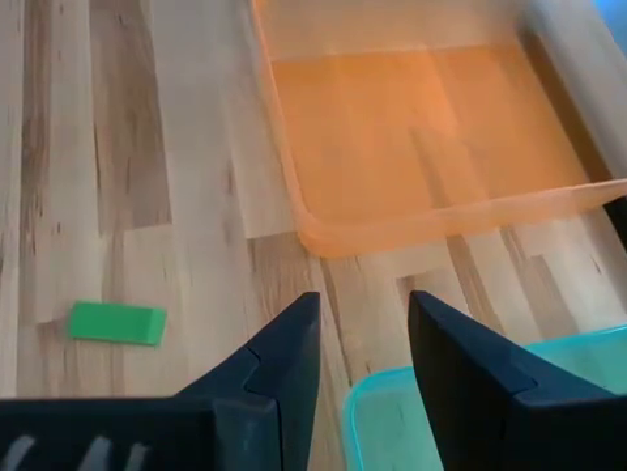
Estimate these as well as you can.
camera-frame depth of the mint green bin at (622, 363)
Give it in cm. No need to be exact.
27 centimeters
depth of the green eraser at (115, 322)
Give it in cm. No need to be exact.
24 centimeters
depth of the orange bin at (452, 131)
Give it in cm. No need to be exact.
33 centimeters
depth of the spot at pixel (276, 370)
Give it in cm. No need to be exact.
7 centimeters
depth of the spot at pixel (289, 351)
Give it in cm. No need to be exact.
7 centimeters
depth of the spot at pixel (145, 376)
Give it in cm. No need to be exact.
24 centimeters
